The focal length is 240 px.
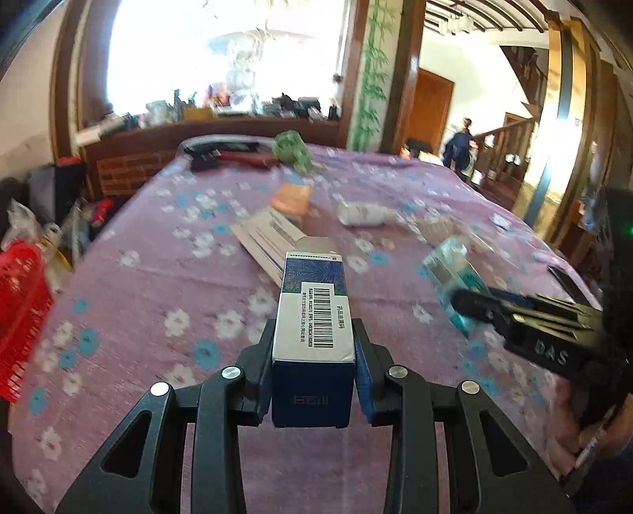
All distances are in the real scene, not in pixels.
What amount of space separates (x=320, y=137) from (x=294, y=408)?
925 millimetres

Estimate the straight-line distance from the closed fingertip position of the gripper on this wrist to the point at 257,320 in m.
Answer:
0.070

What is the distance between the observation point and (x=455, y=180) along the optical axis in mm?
649

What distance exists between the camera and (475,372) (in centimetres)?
15.7

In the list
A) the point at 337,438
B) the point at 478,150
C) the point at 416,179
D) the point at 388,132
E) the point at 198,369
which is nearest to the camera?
the point at 337,438

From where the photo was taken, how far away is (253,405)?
6.8 cm

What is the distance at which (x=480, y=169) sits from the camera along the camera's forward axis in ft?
8.431

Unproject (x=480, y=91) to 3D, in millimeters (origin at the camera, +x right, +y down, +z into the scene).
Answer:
(3157, -3270, 2918)

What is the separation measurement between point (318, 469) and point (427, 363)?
0.114 m

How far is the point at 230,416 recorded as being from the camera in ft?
0.199

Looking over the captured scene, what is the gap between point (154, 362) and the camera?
0.135m

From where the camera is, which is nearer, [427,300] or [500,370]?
[500,370]

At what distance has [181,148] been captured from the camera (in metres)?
0.542

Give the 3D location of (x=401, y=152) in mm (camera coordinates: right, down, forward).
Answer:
(379, -486, 943)

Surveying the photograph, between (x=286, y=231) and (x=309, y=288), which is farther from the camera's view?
(x=286, y=231)

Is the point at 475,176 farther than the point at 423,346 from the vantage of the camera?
Yes

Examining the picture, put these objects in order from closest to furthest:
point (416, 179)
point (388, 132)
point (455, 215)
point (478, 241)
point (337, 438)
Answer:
point (337, 438) → point (478, 241) → point (455, 215) → point (416, 179) → point (388, 132)

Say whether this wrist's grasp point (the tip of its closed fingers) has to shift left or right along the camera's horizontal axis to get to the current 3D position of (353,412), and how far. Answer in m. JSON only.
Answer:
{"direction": "right", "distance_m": 0.024}

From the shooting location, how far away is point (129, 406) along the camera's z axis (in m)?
0.103

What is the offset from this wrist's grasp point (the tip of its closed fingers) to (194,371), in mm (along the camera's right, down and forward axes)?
(-81, 39, 9)

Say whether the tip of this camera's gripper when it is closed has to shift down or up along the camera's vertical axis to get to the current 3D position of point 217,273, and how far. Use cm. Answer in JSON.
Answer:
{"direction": "up", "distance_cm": 2.5}

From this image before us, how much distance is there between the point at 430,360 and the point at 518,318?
0.088m

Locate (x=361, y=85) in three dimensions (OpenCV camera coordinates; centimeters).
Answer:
(20.6, -79.0, 85.6)

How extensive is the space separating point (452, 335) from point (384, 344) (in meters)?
0.072

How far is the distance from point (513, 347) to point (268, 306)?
179mm

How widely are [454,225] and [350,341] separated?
10.21 inches

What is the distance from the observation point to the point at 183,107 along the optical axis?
73.6 centimetres
